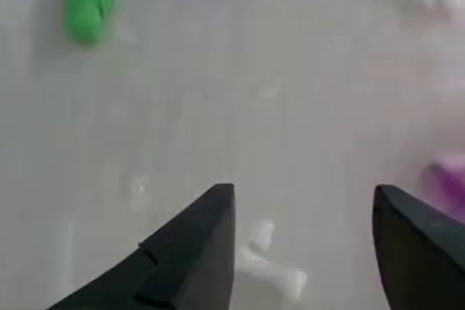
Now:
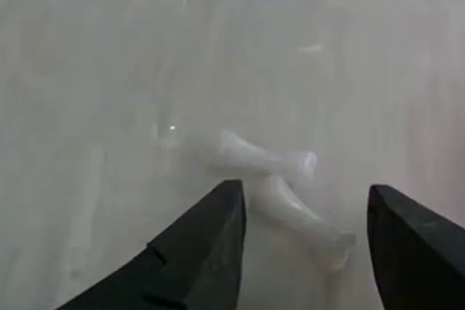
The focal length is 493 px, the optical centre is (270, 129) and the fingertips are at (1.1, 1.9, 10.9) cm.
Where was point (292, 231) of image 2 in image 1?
[256, 278]
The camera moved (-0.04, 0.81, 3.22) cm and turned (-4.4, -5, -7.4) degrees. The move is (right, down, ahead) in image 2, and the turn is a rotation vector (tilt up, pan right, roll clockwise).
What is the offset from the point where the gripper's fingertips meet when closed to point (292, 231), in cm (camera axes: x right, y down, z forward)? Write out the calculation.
In image 1: (256, 278)
Lens distortion: small
Corrected for the turn = (256, 278) rotated by (4.4, 5, 7.4) degrees = (283, 237)
Parallax in x = 283 - 292 = -9 px, too small to triangulate
Estimated depth ≈ 11.0 cm
Right of the camera = (x - centre x) × depth / focal length = (292 - 270) × 11.0 / 493 = 0.5 cm
Down from the camera = (y - centre y) × depth / focal length = (231 - 129) × 11.0 / 493 = 2.3 cm
Offset = (right, down, depth) - fingertips = (0.5, 2.3, 11.0) - (1.1, 1.9, 10.9) = (-0.6, 0.4, 0.1) cm
Between the fingers? yes
